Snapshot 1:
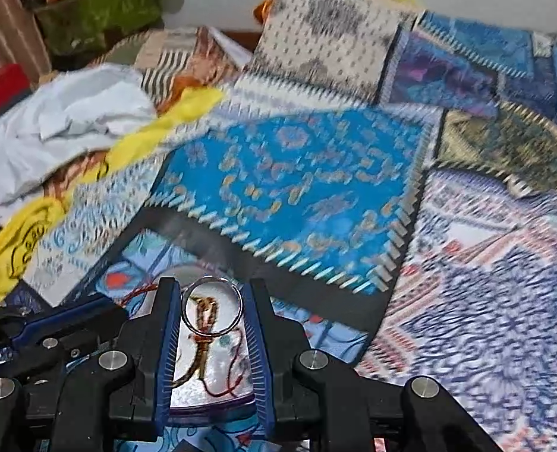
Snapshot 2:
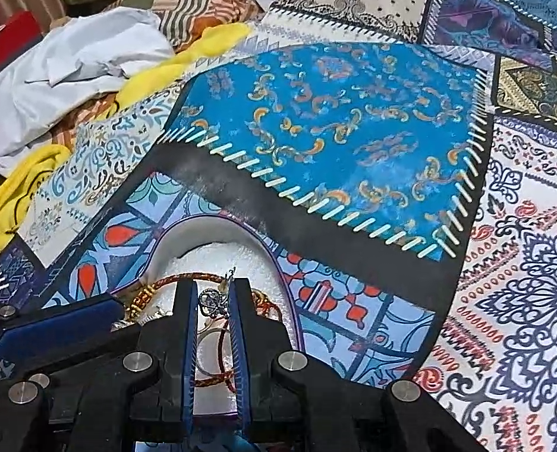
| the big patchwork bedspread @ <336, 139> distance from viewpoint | 241 mm. |
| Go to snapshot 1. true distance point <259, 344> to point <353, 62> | 525 mm. |
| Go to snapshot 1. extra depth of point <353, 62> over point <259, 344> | 429 mm. |
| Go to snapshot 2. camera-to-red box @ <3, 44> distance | 744 mm. |
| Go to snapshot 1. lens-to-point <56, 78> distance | 776 mm. |
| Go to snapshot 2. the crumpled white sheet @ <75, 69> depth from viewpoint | 556 mm. |
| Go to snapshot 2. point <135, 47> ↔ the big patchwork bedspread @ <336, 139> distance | 623 mm. |
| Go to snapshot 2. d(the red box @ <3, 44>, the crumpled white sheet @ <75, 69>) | 510 mm. |
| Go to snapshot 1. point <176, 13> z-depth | 1524 mm. |
